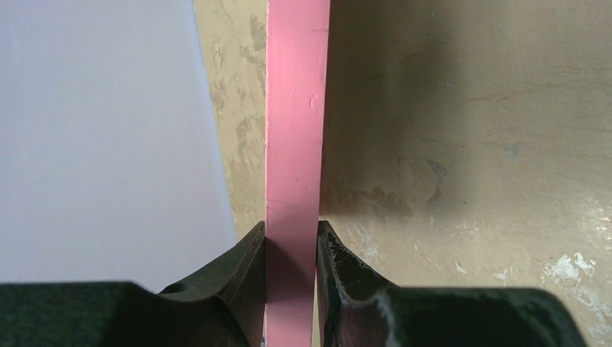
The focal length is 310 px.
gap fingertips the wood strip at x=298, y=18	91 mm
